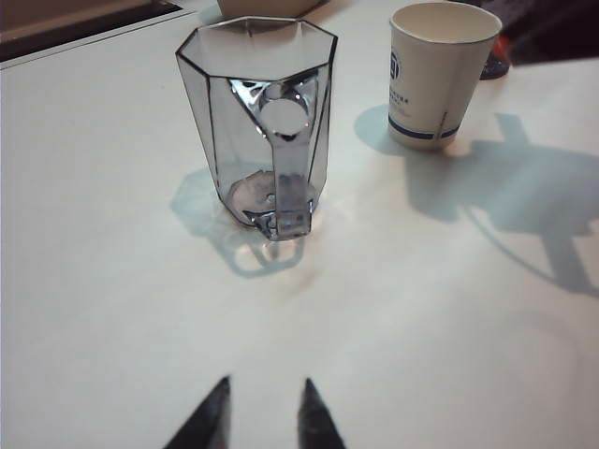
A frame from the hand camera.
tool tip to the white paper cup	237 millimeters
